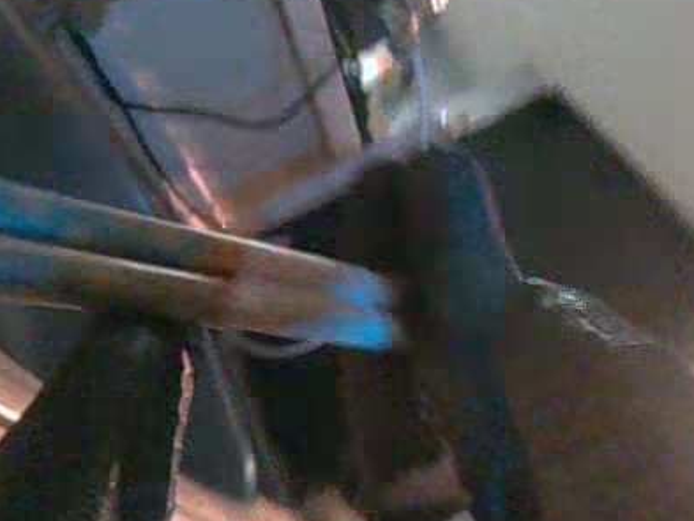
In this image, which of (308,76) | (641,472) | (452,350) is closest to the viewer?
(641,472)

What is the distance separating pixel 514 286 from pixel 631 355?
1.8cm

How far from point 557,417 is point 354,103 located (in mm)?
691

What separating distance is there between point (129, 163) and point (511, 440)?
0.620m

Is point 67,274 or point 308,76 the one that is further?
point 308,76

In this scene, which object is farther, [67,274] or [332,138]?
[332,138]

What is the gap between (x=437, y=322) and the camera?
0.085 m

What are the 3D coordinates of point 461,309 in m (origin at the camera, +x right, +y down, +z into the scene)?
(0.013, 0.006, 0.083)

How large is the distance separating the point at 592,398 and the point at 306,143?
0.742 m

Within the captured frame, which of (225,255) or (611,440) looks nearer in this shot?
(611,440)

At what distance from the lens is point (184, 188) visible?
75.6 cm

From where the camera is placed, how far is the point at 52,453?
0.064 metres

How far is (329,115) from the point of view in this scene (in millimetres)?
750

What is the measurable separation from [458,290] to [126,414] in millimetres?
40

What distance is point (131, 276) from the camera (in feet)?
0.266

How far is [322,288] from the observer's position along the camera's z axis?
0.323ft

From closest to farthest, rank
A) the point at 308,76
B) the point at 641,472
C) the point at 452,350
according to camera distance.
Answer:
1. the point at 641,472
2. the point at 452,350
3. the point at 308,76

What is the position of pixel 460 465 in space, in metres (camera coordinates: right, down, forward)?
(0.012, 0.021, 0.076)

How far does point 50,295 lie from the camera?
76 millimetres

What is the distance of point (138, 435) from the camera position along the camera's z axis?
7.1 cm

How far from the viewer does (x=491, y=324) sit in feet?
0.256

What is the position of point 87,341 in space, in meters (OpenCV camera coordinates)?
(-0.030, 0.009, 0.079)

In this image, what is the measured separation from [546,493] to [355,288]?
1.72 inches
